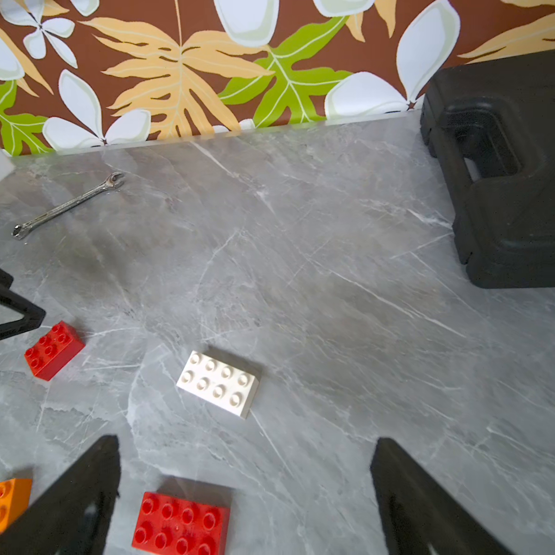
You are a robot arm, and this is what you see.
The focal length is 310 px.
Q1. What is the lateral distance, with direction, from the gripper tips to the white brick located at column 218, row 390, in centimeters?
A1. left 2.5 cm

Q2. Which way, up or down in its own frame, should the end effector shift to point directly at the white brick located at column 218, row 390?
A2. down

